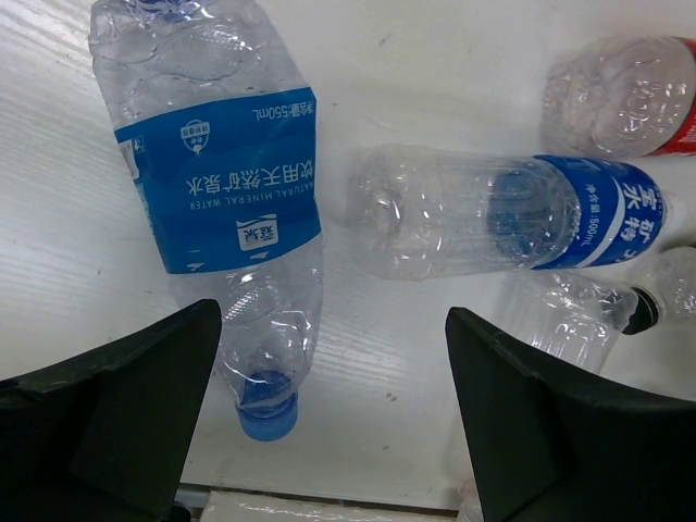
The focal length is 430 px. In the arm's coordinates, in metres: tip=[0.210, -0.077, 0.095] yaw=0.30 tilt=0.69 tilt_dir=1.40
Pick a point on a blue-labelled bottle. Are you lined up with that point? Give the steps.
Blue-labelled bottle: at (223, 196)
Going straight down, the gripper lands at: (280, 254)
Error right in the picture ≈ -0.030 m
Error up in the picture ≈ 0.038 m
Picture right, in the arm's axes = (cos(yaw), sin(yaw)) = (cos(0.30), sin(0.30)) = (0.955, 0.296)
Picture up, in the arm's axes = (-sin(yaw), cos(yaw)) = (-0.296, 0.955)
Move = error right · picture right + error up · picture up = -0.030 · (0.955, 0.296) + 0.038 · (-0.296, 0.955) = (-0.040, 0.027) m
New position = tip + move = (0.210, -0.077) + (-0.040, 0.027) = (0.170, -0.050) m
Length of the move = √((-0.040)² + 0.027²) = 0.048 m
Lined up (within 0.02 m)? 0.048 ≥ 0.02, so no
